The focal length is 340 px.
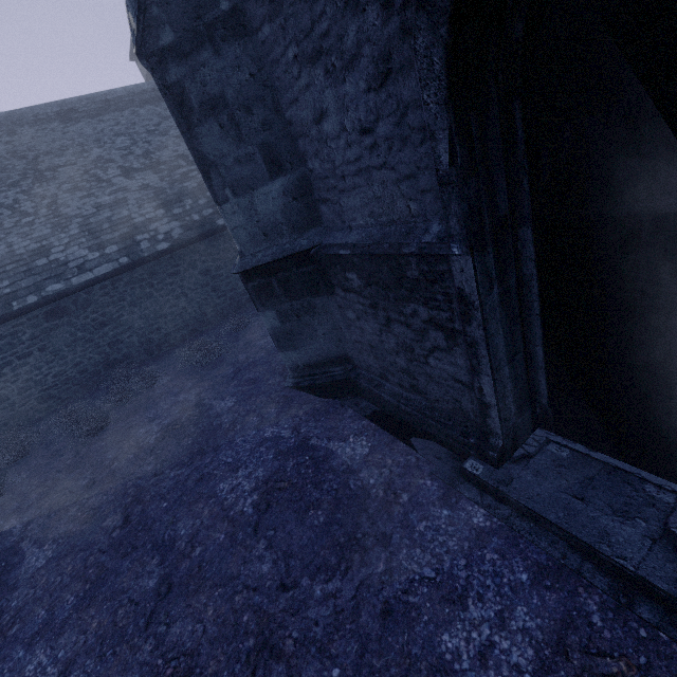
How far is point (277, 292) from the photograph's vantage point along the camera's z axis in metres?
4.87

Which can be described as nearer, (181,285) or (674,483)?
(674,483)

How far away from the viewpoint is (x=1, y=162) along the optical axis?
11531 mm

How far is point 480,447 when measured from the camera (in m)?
3.35

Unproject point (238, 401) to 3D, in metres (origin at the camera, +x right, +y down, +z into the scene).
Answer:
(-1.97, 1.24, 6.66)

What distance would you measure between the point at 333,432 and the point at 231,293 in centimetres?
855

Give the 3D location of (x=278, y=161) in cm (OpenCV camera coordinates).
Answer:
(-72, -212, 406)

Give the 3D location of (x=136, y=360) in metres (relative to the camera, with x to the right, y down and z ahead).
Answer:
(-6.47, 0.70, 10.88)

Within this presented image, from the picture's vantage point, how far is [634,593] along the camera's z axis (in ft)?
7.73

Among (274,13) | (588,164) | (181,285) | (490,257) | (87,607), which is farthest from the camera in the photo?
(181,285)

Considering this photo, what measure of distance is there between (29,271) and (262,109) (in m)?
9.80

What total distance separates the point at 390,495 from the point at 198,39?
5311 mm

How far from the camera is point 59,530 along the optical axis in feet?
16.8

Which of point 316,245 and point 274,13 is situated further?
point 316,245

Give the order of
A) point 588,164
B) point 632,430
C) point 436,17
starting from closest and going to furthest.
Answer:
point 436,17 → point 588,164 → point 632,430

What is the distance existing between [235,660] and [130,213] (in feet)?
39.8

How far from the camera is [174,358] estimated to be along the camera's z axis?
10.3 m

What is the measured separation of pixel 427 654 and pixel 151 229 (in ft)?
39.8

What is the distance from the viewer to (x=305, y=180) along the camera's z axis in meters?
4.11

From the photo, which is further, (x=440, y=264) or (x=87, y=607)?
(x=87, y=607)

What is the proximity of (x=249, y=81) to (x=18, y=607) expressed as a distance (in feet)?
22.2

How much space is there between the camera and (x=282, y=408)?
5895 mm

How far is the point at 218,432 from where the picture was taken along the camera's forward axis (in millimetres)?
5957
